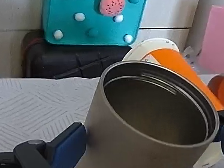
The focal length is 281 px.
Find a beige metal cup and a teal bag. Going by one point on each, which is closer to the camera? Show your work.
Beige metal cup: pixel (144, 150), depth ≈ 12.8 cm
Teal bag: pixel (92, 11), depth ≈ 75.3 cm
Compare the depths: 12.8 < 75.3
Answer: beige metal cup
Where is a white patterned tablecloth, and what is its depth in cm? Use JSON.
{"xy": [5, 105], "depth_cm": 26.2}
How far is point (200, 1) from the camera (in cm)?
126.0
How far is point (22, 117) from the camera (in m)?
0.255
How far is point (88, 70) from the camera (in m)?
0.785
